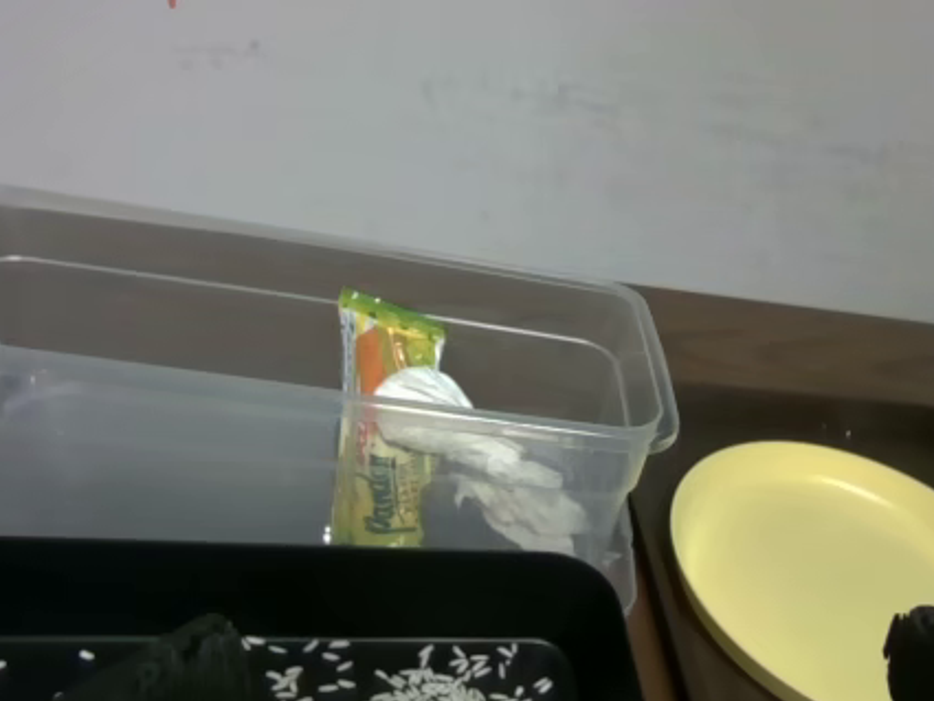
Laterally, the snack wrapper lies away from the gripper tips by 3.2 inches left.
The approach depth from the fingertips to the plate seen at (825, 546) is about 8.9 inches.
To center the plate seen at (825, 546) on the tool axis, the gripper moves 5.3 inches right and 6.3 inches down.
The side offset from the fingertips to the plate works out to 5.3 inches right.
